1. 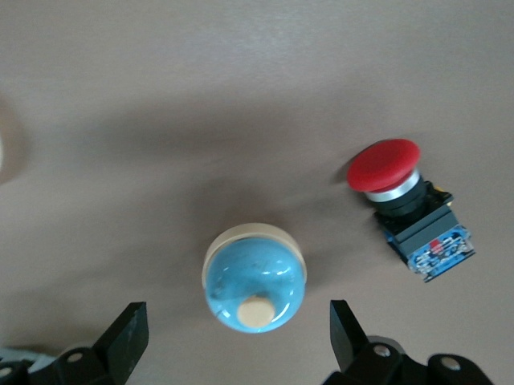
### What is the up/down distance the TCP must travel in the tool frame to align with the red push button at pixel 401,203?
5.6 cm up

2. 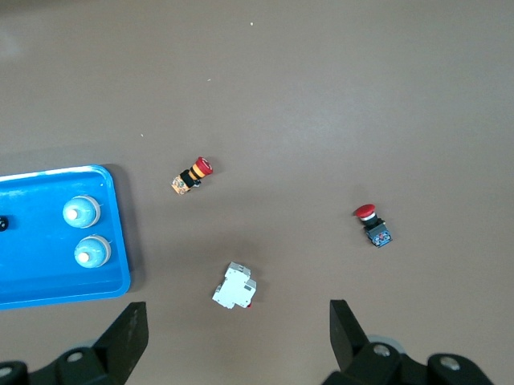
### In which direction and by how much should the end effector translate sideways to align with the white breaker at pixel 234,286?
3.1 cm left

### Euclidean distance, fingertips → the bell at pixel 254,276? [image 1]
1.8 cm

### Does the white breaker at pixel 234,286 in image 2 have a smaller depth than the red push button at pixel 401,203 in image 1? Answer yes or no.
No

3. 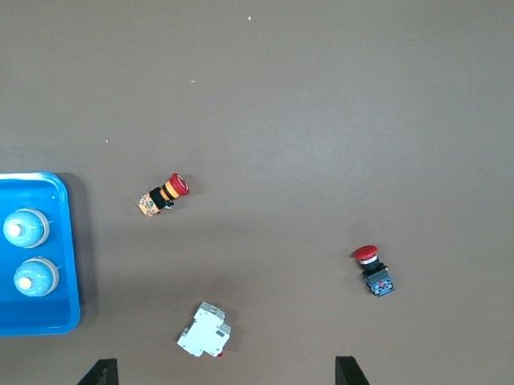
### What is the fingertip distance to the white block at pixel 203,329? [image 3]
44.5 cm

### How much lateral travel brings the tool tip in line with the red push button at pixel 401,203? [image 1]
8.1 cm right

